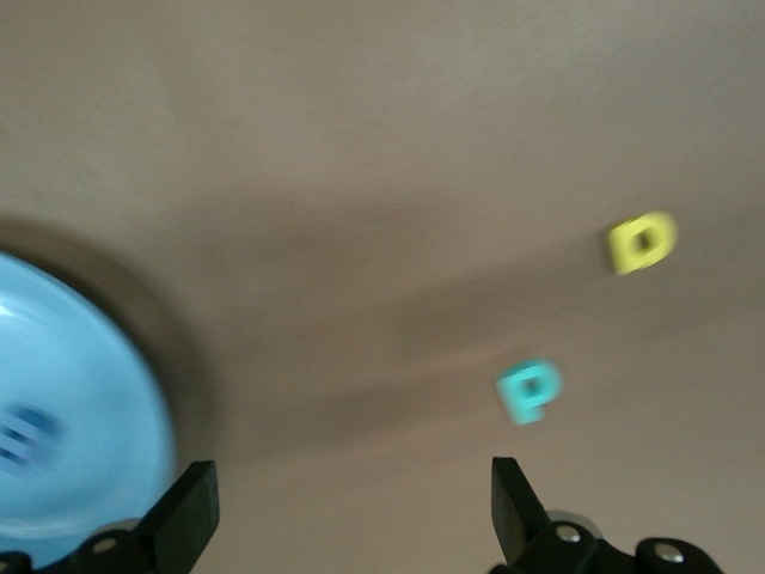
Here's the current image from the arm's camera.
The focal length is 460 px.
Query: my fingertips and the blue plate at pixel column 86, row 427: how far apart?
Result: ~170 millimetres.
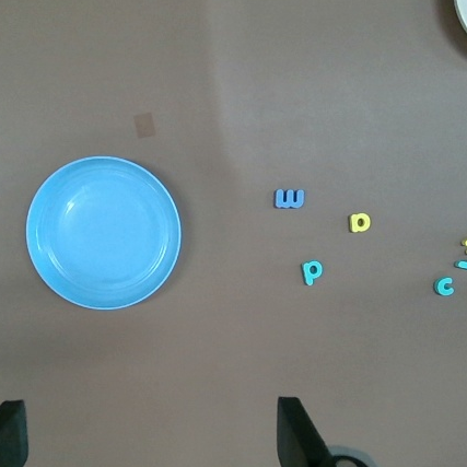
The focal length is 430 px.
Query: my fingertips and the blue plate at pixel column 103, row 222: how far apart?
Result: ~417 millimetres.
